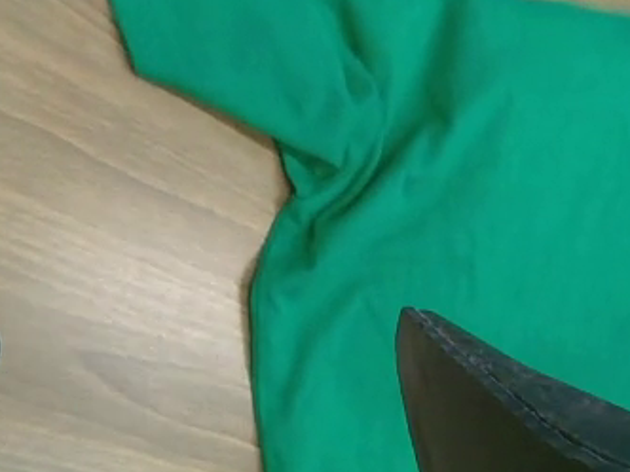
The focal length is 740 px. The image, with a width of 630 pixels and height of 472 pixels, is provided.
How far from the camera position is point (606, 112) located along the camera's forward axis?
19.80 inches

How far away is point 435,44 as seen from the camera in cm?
40.6

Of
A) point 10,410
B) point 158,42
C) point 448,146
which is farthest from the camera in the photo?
point 448,146

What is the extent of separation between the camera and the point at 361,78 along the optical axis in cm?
37.2

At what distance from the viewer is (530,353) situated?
0.458m

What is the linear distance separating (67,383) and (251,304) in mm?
93

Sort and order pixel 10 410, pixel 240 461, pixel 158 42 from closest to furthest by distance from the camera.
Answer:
pixel 10 410 < pixel 158 42 < pixel 240 461

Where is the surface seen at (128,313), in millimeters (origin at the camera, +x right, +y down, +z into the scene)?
(-81, 34, 313)

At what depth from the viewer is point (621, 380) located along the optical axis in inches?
20.43

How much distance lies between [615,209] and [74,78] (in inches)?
14.37

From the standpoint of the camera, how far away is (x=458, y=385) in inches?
4.68

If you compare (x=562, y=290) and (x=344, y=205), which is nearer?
(x=344, y=205)

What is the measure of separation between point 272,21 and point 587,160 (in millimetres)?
243

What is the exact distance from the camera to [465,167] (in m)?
0.424

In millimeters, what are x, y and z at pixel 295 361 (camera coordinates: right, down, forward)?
(-10, 61, 361)

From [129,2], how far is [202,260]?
11.7 centimetres

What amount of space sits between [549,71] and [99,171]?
293 millimetres

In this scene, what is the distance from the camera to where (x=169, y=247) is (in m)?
0.325

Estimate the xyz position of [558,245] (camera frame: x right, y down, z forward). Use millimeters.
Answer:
(148, 6, 477)

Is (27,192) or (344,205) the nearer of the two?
(27,192)

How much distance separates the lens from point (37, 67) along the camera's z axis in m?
0.291

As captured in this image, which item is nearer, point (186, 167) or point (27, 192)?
point (27, 192)

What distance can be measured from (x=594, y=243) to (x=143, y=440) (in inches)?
12.70
